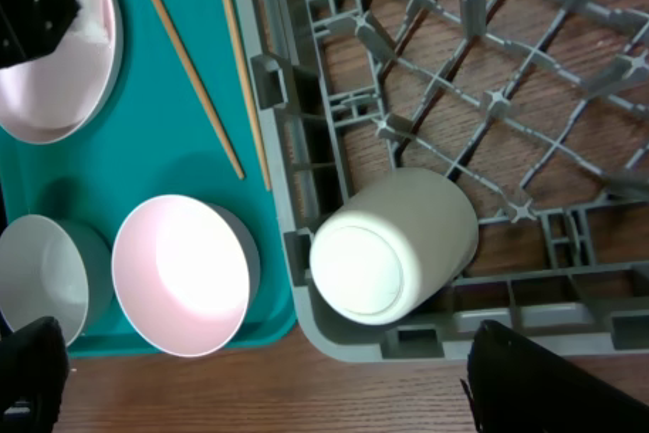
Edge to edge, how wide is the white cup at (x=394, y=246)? Just about 5.7cm.
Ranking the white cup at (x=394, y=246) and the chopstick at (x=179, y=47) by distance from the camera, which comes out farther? The chopstick, it's more distant.
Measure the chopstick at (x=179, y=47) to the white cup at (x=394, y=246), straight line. Straight line: 25.6cm.
